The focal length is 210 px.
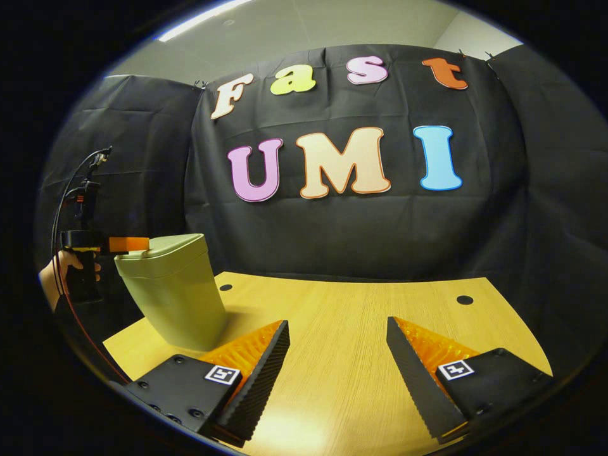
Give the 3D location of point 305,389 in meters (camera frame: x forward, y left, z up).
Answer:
(0.257, 0.011, -0.313)

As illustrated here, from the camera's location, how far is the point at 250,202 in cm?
92.6

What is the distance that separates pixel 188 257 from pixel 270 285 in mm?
394

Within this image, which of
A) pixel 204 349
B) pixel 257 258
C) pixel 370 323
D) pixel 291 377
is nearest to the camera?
pixel 291 377

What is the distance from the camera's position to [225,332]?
1.469 feet

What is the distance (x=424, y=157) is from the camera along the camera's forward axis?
62.9cm

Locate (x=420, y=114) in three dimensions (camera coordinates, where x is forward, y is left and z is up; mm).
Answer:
(606, -424, 523)

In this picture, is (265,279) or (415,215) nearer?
(415,215)

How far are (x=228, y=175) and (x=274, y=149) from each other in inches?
10.92

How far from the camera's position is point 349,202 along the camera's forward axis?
76.0cm

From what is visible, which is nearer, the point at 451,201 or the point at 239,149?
the point at 451,201

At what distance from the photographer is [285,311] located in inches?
20.81

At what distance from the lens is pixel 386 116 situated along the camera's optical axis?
66.1 centimetres

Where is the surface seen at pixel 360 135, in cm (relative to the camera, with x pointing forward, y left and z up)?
(71.1, -20.3, 41.2)

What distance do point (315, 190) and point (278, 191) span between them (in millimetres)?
163

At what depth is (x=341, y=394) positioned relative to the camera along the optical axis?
0.233 m

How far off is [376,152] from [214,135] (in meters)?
0.856

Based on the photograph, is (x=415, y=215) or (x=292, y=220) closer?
(x=415, y=215)

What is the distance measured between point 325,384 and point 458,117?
40.84 inches

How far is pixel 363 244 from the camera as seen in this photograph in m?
0.761

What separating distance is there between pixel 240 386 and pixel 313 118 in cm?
93.7

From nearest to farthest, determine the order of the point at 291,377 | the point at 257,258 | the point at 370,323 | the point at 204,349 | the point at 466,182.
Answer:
the point at 291,377
the point at 204,349
the point at 370,323
the point at 466,182
the point at 257,258

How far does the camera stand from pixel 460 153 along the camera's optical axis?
1.869 feet
